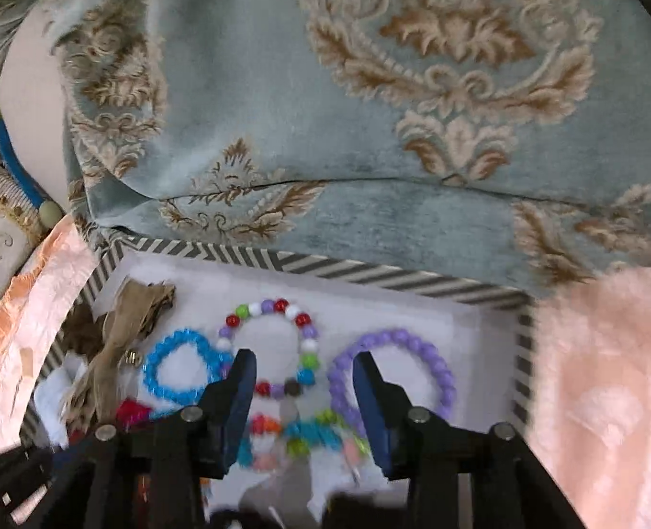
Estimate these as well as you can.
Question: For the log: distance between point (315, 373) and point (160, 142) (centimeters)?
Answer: roughly 25.1 cm

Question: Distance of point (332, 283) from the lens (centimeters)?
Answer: Maybe 17.5 cm.

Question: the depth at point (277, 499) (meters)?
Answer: Approximately 0.113 m.

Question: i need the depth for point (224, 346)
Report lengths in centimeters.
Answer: 17.2 cm.

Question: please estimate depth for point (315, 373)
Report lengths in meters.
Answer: 0.154 m from the camera.

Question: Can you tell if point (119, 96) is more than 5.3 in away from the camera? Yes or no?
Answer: Yes.

